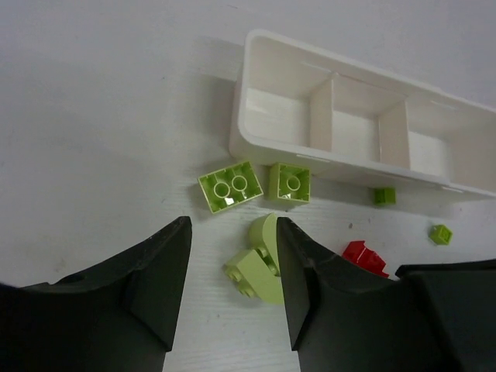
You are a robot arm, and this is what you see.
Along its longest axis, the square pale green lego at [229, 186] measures 1.8 in.
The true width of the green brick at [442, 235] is 1.0 in.
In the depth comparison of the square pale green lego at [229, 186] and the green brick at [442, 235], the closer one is the square pale green lego.
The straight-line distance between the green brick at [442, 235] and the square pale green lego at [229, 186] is 9.5 in.
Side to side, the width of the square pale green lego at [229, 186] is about 1.2 in.
